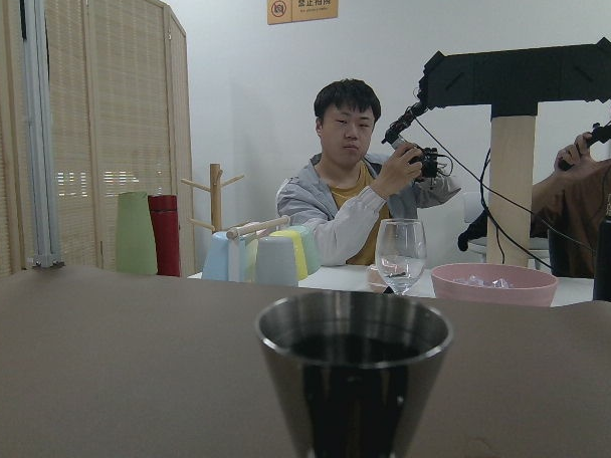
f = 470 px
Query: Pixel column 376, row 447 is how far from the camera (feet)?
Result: 0.4
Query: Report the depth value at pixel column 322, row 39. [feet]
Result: 8.2
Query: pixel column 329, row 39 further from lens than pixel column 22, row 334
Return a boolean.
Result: True
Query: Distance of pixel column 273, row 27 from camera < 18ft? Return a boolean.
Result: True
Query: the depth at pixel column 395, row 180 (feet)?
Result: 4.0
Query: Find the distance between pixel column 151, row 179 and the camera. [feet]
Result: 6.1
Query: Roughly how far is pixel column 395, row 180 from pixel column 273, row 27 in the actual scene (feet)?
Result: 5.6
